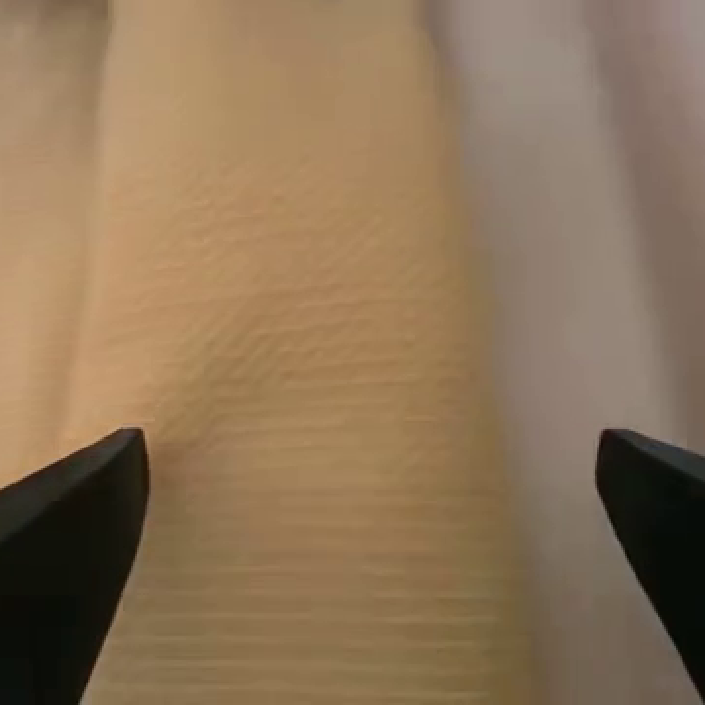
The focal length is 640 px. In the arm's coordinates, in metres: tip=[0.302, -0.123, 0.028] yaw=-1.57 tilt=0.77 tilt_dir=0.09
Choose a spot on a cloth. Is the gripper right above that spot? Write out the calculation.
Cloth: pixel (69, 218)
Spot straight below the gripper: (375, 468)
Gap right in the picture ~ -0.082 m
Gap up in the picture ~ 0.082 m
Picture right, in the arm's axes = (cos(yaw), sin(yaw)) = (cos(-1.57), sin(-1.57)) = (0.001, -1.000)
Picture up, in the arm's axes = (-sin(yaw), cos(yaw)) = (1.000, 0.001)
Move = gap right * picture right + gap up * picture up = -0.082 * (0.001, -1.000) + 0.082 * (1.000, 0.001) = (0.082, 0.082) m
New position = tip + move = (0.302, -0.123) + (0.082, 0.082) = (0.384, -0.041) m
Length of the move = sqrt(0.082**2 + 0.082**2) = 0.116 m
Lined up (within 0.02 m)? 0.116 >= 0.02, so no
